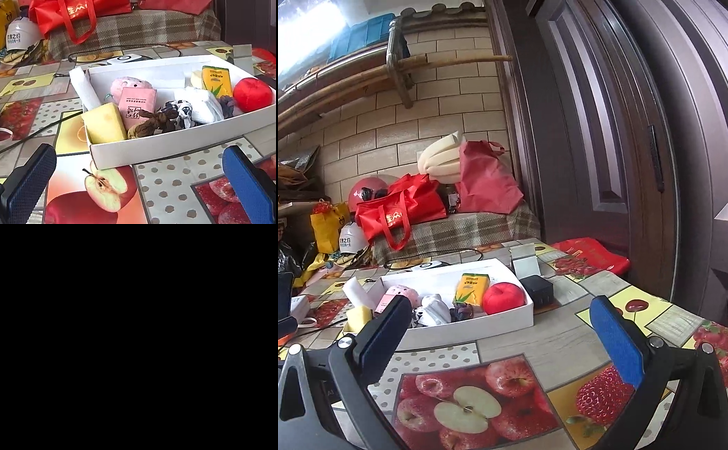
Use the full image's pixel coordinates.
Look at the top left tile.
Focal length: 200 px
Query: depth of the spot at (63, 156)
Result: about 0.246 m
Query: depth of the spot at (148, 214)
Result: about 0.171 m
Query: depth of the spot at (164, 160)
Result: about 0.231 m
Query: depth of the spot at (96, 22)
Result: about 0.649 m
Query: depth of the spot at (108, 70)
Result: about 0.407 m
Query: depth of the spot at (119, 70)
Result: about 0.410 m
